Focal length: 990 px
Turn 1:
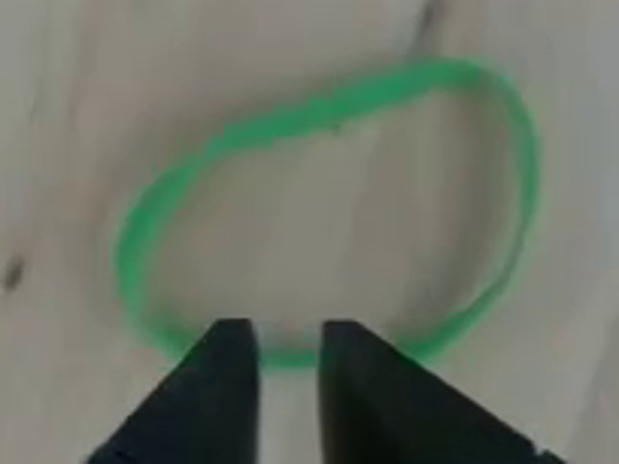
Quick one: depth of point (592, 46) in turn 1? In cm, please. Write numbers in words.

sixteen centimetres

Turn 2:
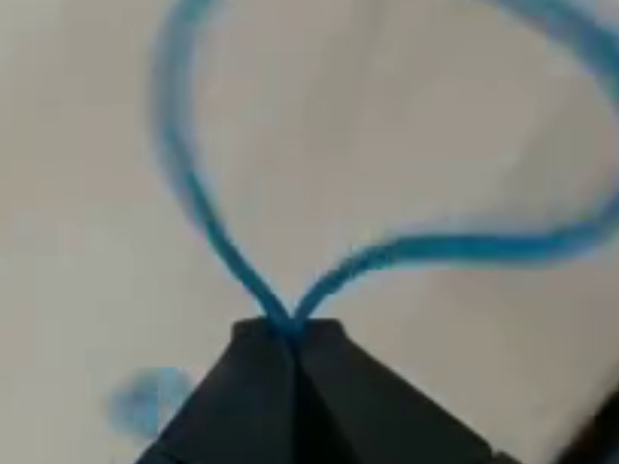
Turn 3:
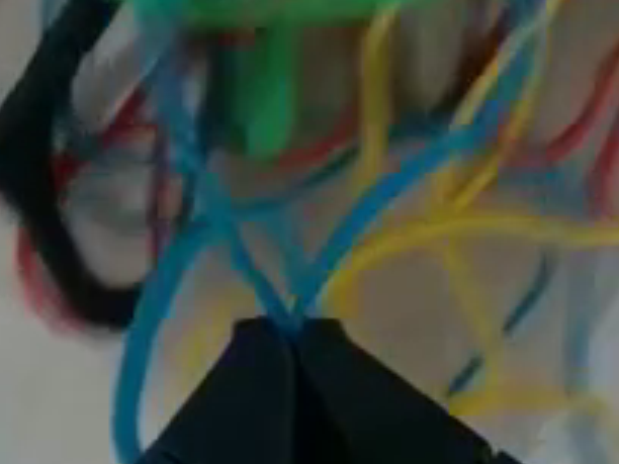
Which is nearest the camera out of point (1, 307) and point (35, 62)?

point (35, 62)

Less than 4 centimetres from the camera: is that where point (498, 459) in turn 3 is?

no

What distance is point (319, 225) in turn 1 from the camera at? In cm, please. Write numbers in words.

sixteen centimetres

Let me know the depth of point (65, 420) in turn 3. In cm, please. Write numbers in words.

seventeen centimetres

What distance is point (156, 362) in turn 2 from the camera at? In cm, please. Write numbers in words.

twenty-two centimetres

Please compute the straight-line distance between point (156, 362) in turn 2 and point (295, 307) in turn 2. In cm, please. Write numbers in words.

three centimetres

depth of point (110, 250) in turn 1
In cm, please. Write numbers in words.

fifteen centimetres

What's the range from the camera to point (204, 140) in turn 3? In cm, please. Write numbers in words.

fifteen centimetres

